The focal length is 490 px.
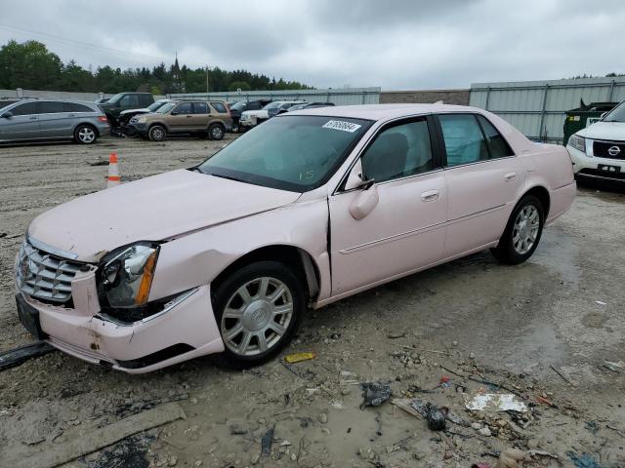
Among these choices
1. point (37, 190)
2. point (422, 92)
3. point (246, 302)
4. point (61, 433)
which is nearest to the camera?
point (61, 433)

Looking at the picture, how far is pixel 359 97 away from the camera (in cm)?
2955

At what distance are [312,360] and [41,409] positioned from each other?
1630mm

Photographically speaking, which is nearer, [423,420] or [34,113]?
[423,420]

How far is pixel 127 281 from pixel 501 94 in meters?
23.1

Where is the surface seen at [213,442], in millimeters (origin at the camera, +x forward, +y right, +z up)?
(2516, -512, -1077)

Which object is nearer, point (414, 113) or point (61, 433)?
point (61, 433)

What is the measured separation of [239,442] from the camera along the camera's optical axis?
252 centimetres

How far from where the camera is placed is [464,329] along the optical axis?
3.76 meters

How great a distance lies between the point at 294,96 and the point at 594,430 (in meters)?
33.2

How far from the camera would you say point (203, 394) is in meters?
2.91

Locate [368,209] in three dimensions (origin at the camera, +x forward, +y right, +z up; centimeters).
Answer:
(342, 39, 18)

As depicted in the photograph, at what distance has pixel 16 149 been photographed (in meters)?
14.6

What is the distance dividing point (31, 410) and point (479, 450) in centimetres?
244

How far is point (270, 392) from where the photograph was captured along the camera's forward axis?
2932 mm

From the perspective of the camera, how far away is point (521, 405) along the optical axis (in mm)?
2830

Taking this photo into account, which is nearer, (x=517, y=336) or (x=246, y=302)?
(x=246, y=302)

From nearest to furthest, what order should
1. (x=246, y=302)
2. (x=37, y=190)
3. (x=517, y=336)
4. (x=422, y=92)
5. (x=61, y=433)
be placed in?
(x=61, y=433)
(x=246, y=302)
(x=517, y=336)
(x=37, y=190)
(x=422, y=92)

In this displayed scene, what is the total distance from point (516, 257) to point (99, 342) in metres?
4.05

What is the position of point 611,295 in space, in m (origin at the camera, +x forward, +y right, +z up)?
(4.41, 2.71, -0.56)

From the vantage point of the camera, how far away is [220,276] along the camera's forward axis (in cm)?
287

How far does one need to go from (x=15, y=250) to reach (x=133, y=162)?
7.51 m

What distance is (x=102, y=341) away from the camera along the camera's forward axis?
8.53 ft
